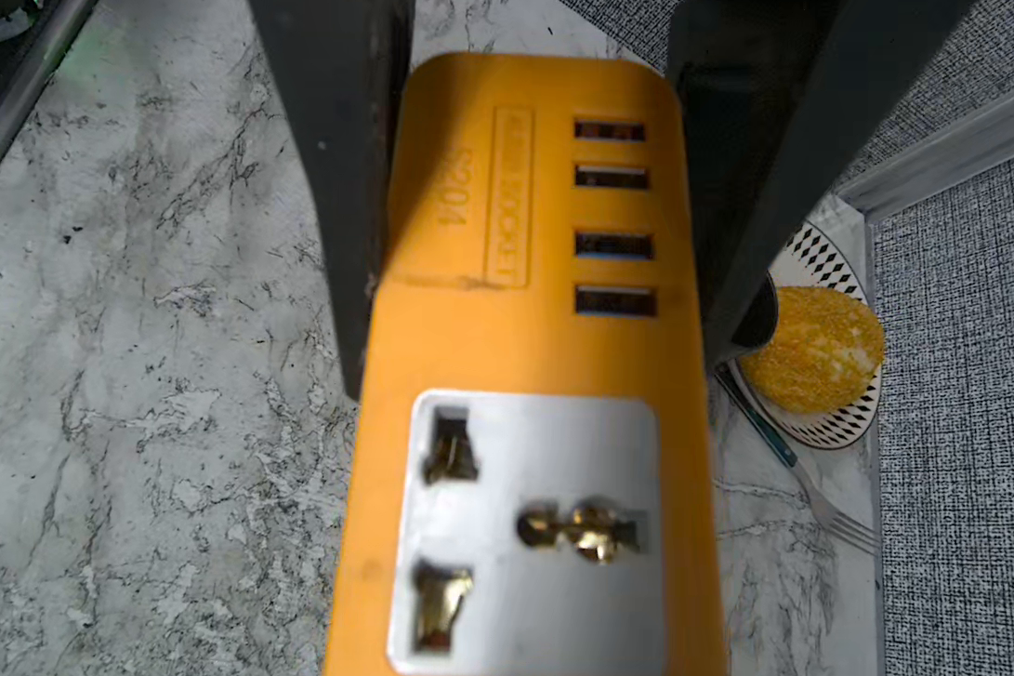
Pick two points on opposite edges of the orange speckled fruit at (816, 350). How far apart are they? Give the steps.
Physical size ≈ 10.3 cm
Edge pixels: (785, 409), (846, 295)
Size in pixels = √((846 − 785)² + (409 − 295)²) = 129 px
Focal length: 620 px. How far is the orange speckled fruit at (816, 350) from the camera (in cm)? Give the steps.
Distance = focal length × physical size ÷ size in pixels = 620 × 10.3 ÷ 129 = 49.5 cm
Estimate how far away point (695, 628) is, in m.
0.069
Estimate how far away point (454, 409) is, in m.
0.078
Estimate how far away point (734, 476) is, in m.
0.518
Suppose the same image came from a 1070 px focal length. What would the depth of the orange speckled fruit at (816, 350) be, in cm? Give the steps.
Distance = focal length × physical size ÷ size in pixels = 1070 × 10.3 ÷ 129 = 85.4 cm
